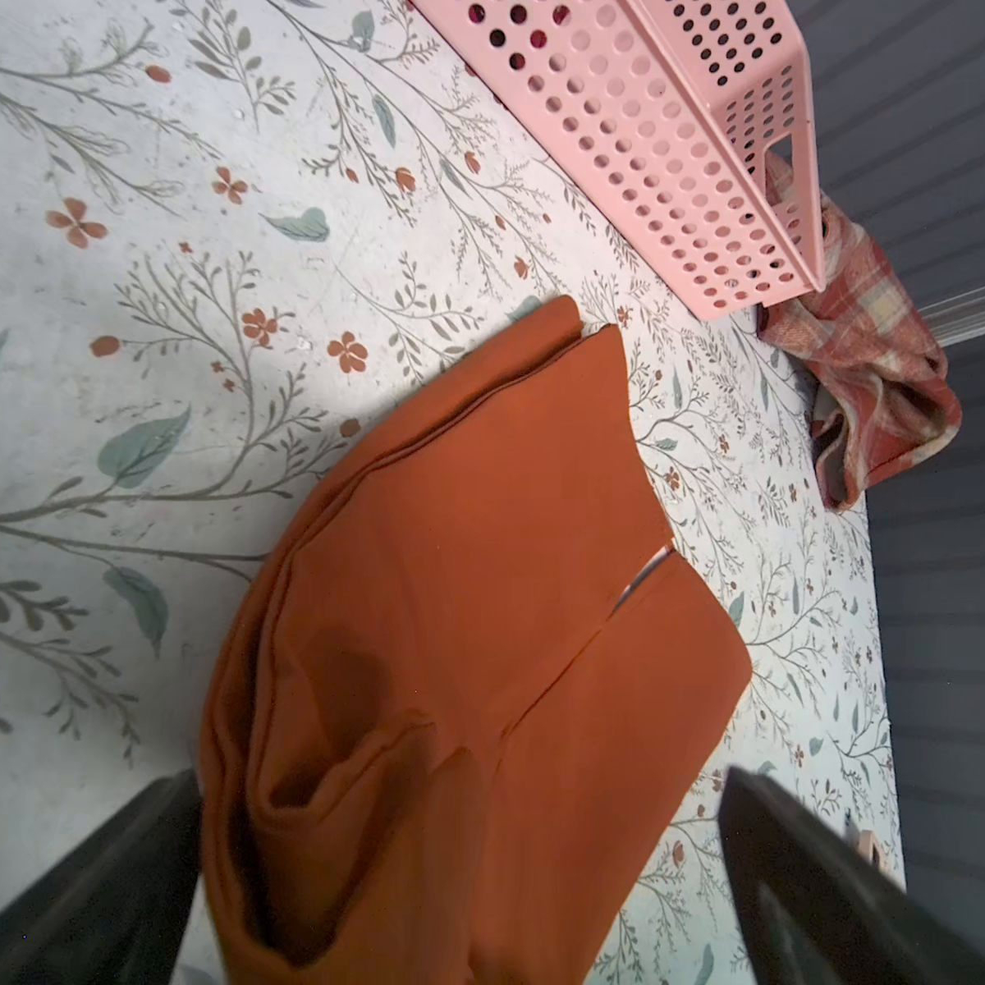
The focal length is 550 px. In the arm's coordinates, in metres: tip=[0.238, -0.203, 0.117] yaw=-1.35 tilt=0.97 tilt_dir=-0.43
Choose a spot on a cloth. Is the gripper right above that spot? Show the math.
Cloth: at (468, 716)
Going straight down, the gripper lands at: (275, 746)
Offset right in the picture ~ 0.092 m
Offset up in the picture ~ -0.001 m
Picture right, in the arm's axes = (cos(yaw), sin(yaw)) = (cos(-1.35), sin(-1.35)) = (0.219, -0.976)
Picture up, in the arm's axes = (-sin(yaw), cos(yaw)) = (0.976, 0.219)
Move = offset right * picture right + offset up * picture up = 0.092 * (0.219, -0.976) + (-0.001) * (0.976, 0.219) = (0.019, -0.090) m
New position = tip + move = (0.238, -0.203) + (0.019, -0.090) = (0.257, -0.293) m
Length of the move = sqrt(0.019**2 + (-0.090)**2) = 0.092 m
Lined up (within 0.02 m)? 0.092 >= 0.02, so no
